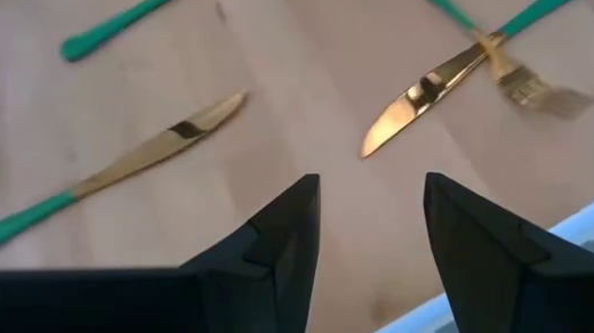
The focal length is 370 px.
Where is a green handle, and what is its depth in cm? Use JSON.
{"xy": [80, 43], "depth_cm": 29.9}
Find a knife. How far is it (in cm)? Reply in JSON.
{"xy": [191, 129], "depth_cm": 25.8}
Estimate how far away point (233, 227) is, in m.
0.229
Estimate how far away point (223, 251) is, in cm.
6.2
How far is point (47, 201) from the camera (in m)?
0.246
